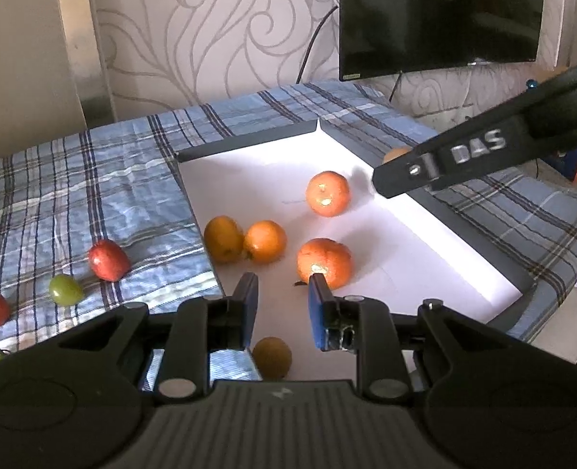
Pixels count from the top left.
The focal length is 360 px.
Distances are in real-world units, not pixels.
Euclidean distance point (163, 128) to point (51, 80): 0.230 m.
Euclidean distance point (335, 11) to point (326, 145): 0.462 m.
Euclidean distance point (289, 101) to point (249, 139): 0.199 m.
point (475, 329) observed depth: 0.080 m.
